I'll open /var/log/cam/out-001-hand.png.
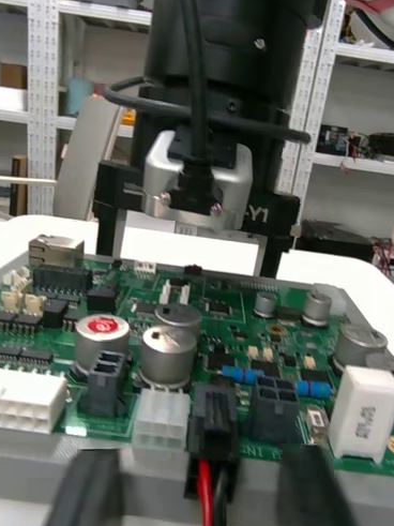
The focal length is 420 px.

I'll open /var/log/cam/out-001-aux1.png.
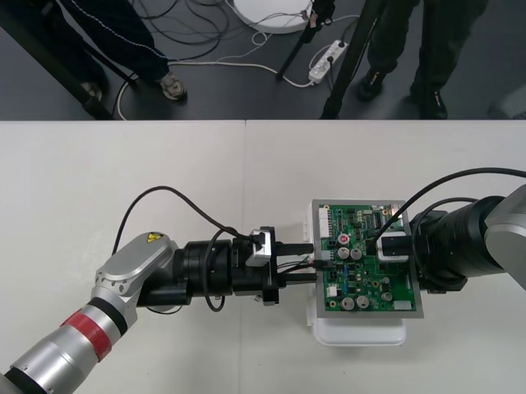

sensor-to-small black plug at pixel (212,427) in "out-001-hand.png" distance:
0.110 meters.
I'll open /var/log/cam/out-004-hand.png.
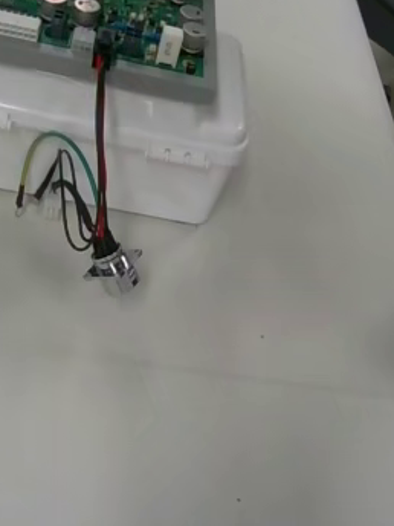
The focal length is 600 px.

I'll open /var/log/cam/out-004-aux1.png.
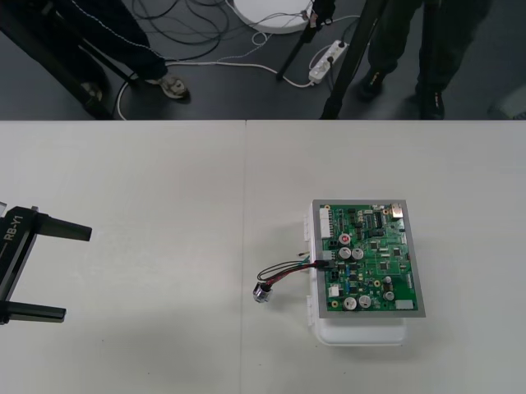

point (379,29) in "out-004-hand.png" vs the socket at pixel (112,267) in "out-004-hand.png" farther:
Point (379,29) in "out-004-hand.png".
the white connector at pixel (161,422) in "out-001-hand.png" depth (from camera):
0.112 meters.
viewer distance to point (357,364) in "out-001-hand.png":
0.158 meters.
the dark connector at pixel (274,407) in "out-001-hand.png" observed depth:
0.120 meters.
